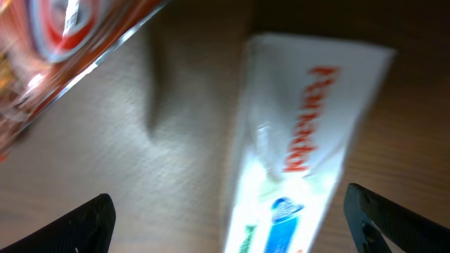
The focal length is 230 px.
### how far in front of the tool tip is the wrapper at [60, 34], along the approach
Use inches. Reply in plain English.
0.3 in or so.

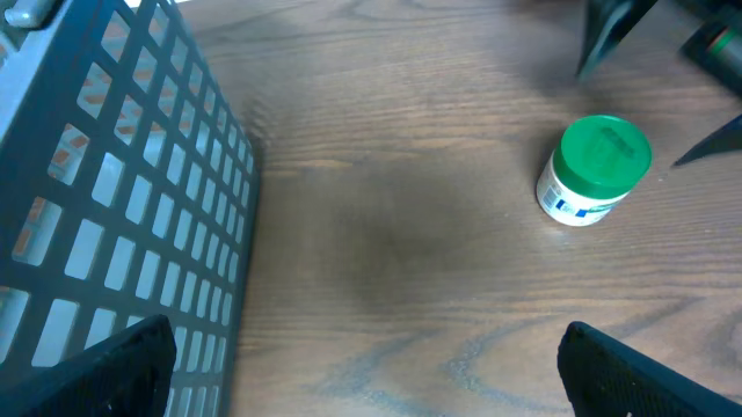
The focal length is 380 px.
### how far in front of the tool tip is the jar at [598, 162], along the approach
Use inches. Reply in plain English.
8.0 in or so.

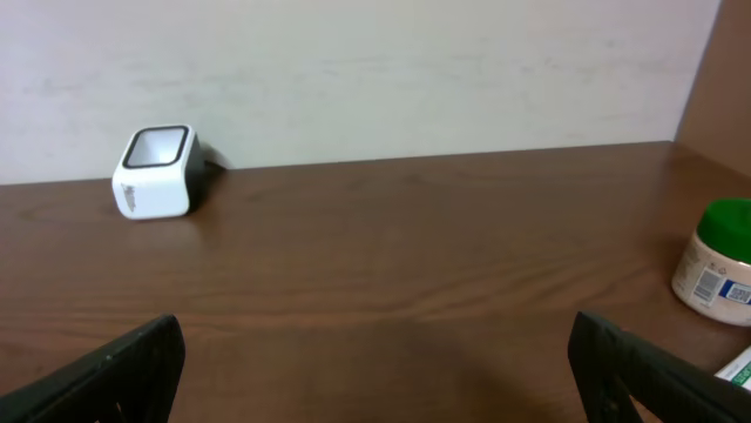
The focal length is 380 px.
### how far in front of the tool tip is the jar at [712, 272], along the approach
Use inches. Reply in plain English.
6.9 in or so.

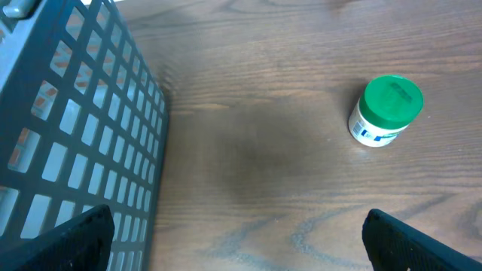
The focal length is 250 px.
### how far in front of the tool tip is the jar at [388, 106], along the approach
Use inches. Reply in plain English.
8.0 in or so.

